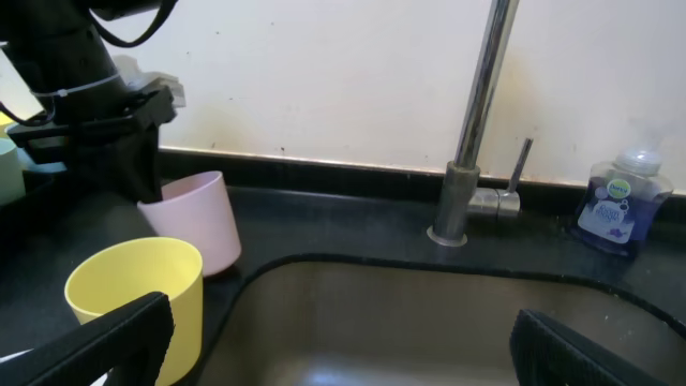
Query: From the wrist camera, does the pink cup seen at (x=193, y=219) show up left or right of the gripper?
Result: Left
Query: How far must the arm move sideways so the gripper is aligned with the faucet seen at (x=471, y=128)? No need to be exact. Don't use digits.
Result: Right eleven centimetres
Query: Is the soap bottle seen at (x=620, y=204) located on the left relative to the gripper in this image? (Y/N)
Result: N
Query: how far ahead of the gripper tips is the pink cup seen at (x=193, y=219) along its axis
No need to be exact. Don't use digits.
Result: Fifteen centimetres
